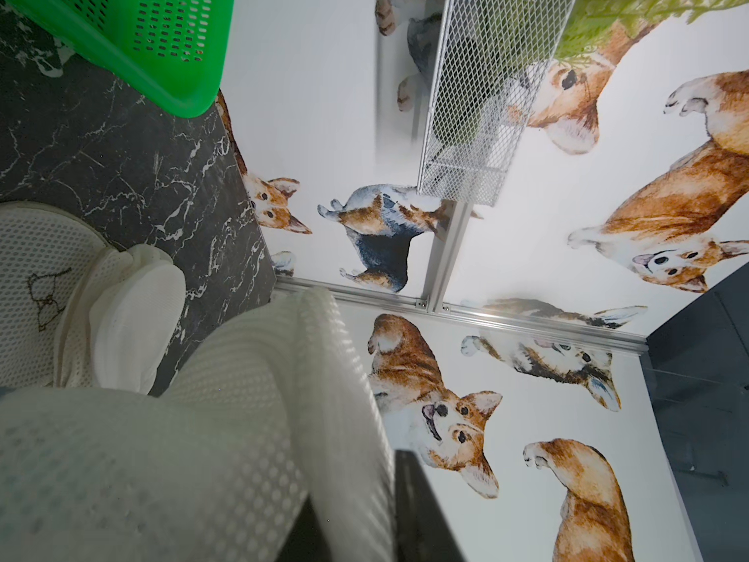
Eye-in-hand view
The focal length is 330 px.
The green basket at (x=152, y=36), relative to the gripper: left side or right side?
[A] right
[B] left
B
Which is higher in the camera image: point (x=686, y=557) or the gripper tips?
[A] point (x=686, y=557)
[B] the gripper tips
B
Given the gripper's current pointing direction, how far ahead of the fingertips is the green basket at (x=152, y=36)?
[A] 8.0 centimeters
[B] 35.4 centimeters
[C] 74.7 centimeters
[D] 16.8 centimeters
B
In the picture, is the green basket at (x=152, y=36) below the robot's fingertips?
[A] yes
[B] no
B
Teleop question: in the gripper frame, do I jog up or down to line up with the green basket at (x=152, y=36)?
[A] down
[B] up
B
